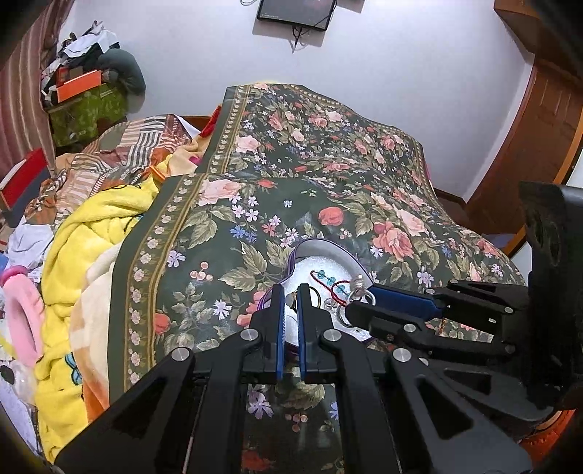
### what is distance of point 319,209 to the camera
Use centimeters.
about 23.9 centimeters

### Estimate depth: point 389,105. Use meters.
about 1.233 meters

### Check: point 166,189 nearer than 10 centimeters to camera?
no

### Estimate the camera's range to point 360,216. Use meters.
about 0.240 meters

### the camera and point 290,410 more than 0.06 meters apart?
yes

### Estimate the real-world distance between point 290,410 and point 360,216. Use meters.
about 0.200 meters

